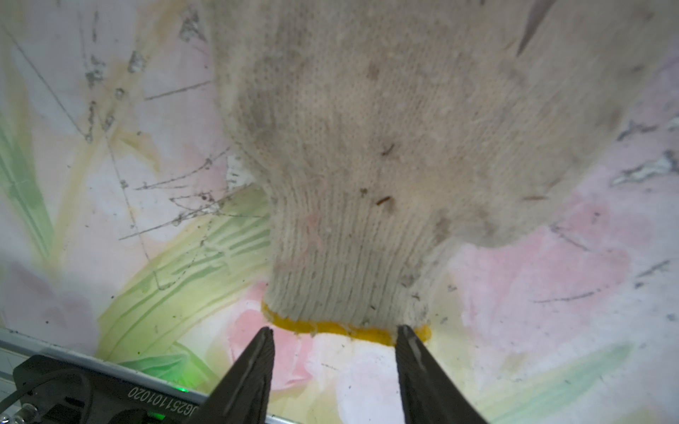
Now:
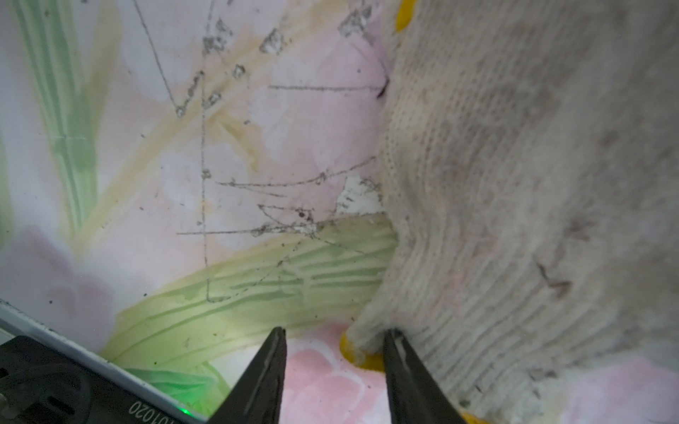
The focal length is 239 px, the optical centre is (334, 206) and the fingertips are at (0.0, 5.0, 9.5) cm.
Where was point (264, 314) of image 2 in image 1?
[204, 289]
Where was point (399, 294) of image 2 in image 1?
[277, 246]
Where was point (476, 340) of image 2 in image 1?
[355, 268]
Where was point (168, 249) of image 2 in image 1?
[117, 254]
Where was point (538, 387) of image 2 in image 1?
[416, 292]
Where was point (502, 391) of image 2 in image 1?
[388, 302]
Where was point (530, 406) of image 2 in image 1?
[418, 308]
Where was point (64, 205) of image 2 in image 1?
[31, 239]
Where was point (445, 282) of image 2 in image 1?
[307, 225]
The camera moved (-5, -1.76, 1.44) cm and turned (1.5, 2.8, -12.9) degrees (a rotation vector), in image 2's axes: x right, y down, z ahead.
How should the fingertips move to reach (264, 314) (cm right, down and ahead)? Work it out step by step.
Match in image 1: (204, 289)
Lens distortion: small
Corrected for the turn = (204, 289) rotated by (-1.5, -2.8, 12.9) degrees = (171, 265)
Disparity in x = 171 − 264 = -93 px
Pixels from centre = 171 − 334 = -163 px
Depth = (focal length × move right − pixels from centre × move ahead) ÷ disparity = (239 × (-5) − (-163) × 1.44) ÷ (-93) = (-1195 − (-234.72)) ÷ (-93) = -960.28 ÷ (-93) = 10.3 cm
Right of the camera ≈ -3.1 cm
Down from the camera ≈ 4.4 cm
Offset = (right, down, depth) − fingertips = (-3.1, 4.4, 10.3) − (0.0, 5.0, 9.5) = (-3.1, -0.6, 0.8) cm
Between the fingers? maybe
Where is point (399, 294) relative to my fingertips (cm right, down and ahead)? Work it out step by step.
Match in image 1: (277, 246)
Lens distortion: small
Corrected for the turn = (277, 246) rotated by (-1.5, -2.8, 12.9) degrees = (256, 238)
Disparity in x = 256 − 399 = -143 px
Pixels from centre = 256 − 334 = -78 px
Depth = (focal length × move right − pixels from centre × move ahead) ÷ disparity = (239 × (-5) − (-78) × 1.44) ÷ (-143) = (-1195 − (-112.32)) ÷ (-143) = -1082.68 ÷ (-143) = 7.6 cm
Right of the camera ≈ 2.1 cm
Down from the camera ≈ 2.6 cm
Offset = (right, down, depth) − fingertips = (2.1, 2.6, 7.6) − (0.0, 5.0, 9.5) = (2.1, -2.4, -1.9) cm
Between the fingers? no
